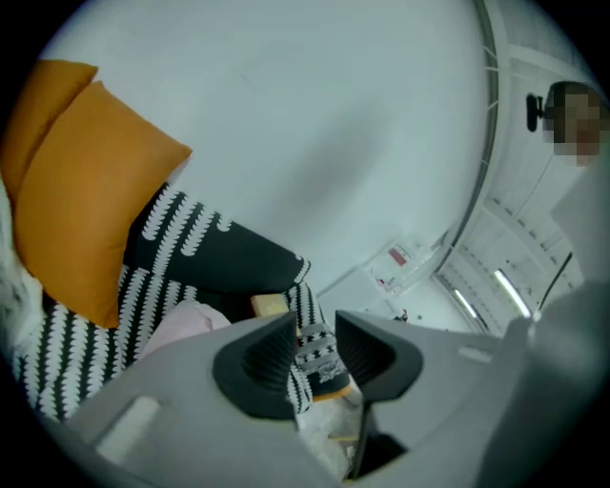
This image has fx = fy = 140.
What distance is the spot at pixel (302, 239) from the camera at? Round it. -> about 78 cm
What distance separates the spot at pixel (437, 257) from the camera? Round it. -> about 352 cm
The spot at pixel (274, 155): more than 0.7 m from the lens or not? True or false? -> false
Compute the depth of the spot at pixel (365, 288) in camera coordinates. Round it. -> about 102 cm
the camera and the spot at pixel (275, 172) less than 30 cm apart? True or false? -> false
